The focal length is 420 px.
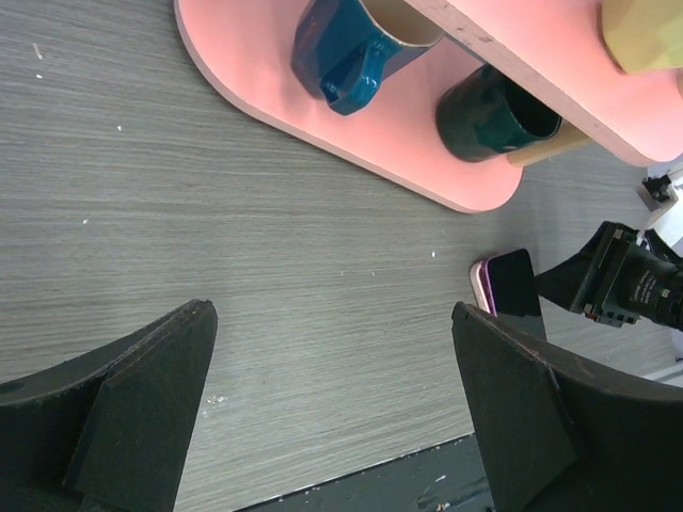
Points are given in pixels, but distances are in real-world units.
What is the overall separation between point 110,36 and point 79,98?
0.178 ft

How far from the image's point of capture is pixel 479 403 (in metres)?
0.121

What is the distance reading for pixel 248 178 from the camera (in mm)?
343

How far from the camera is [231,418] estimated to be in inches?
12.36

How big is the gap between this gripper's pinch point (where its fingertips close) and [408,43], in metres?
0.193

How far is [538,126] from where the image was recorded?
1.231 feet

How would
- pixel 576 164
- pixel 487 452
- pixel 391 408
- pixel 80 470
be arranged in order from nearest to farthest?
pixel 80 470 < pixel 487 452 < pixel 391 408 < pixel 576 164

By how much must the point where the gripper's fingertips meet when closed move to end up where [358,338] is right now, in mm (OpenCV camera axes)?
(17, 54, 229)

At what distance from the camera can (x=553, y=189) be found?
1.829 feet

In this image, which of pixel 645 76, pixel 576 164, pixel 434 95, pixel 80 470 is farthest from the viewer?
pixel 576 164

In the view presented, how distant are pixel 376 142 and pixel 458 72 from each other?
0.495 ft

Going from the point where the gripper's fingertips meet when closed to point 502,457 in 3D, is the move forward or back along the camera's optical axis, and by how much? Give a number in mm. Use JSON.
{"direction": "back", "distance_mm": 45}

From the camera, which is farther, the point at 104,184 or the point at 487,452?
the point at 104,184

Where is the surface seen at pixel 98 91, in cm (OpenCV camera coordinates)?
(-17.3, -11.9, 29.4)

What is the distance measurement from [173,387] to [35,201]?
0.232 meters

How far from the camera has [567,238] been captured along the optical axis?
1.839ft

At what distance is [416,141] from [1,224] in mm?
333

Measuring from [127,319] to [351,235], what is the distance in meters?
0.196

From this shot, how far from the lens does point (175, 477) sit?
0.367 feet

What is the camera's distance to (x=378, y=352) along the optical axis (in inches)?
15.22

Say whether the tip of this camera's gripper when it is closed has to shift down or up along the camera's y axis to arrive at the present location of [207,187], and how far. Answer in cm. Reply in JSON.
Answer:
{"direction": "up", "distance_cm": 7.4}

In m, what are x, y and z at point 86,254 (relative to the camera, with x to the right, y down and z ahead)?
(-0.172, -0.003, 0.279)

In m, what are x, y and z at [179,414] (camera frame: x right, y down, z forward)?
(-0.045, 0.043, 0.114)

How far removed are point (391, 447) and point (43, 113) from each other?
0.379 m

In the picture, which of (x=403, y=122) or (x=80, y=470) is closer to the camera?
(x=80, y=470)

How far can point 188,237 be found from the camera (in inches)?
12.35
